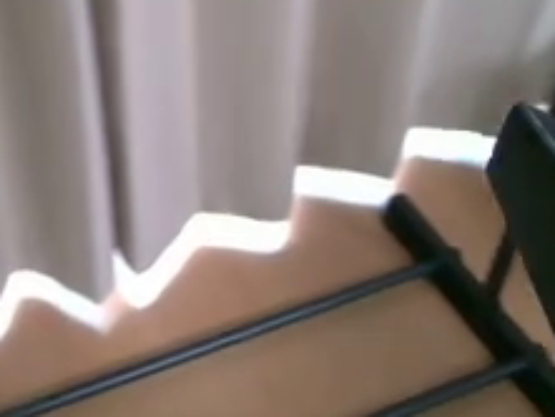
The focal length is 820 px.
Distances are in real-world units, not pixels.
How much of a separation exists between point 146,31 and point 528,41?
596 mm

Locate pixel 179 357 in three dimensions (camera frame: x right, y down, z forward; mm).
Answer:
(-124, 184, 1019)

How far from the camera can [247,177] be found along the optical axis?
1.111 metres

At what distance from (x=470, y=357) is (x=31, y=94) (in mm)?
618

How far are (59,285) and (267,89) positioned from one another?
375mm

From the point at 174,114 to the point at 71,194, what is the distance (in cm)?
15.8

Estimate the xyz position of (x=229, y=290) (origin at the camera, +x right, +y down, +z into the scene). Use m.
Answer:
(-0.068, 0.107, 1.107)

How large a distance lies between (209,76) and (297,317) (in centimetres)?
32.8

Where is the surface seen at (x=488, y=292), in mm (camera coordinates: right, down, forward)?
(251, 101, 1069)

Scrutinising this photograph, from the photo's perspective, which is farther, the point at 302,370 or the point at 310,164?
the point at 310,164

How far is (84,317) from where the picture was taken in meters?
1.057

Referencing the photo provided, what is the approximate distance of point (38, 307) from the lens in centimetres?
106.0

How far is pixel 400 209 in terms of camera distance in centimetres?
119.8

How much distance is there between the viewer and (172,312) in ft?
3.520

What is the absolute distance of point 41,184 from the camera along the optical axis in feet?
3.059

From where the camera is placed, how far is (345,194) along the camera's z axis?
1.239m

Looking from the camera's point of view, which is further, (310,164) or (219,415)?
(310,164)

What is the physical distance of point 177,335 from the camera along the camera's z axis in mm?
1052

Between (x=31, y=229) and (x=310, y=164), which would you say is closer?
(x=31, y=229)

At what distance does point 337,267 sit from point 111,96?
0.431 meters

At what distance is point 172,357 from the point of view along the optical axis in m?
1.017
